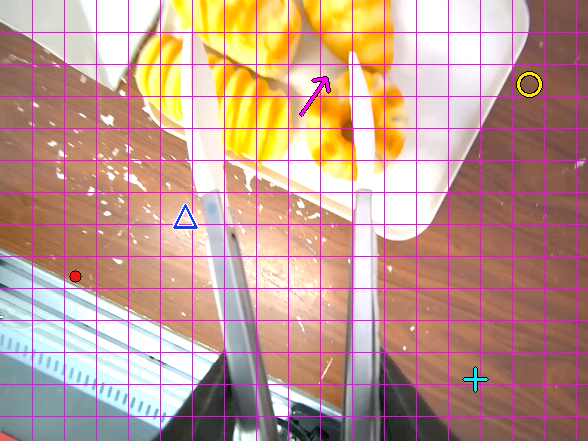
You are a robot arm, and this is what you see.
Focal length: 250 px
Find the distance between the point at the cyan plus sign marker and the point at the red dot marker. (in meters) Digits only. 0.477
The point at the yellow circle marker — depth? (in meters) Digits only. 0.256
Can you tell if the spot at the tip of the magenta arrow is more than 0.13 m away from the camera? Yes.
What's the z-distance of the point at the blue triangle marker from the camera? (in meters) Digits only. 0.289
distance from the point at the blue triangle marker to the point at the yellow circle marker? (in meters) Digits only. 0.390
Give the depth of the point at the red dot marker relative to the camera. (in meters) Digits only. 0.290
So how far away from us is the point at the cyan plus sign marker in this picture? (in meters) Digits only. 0.281
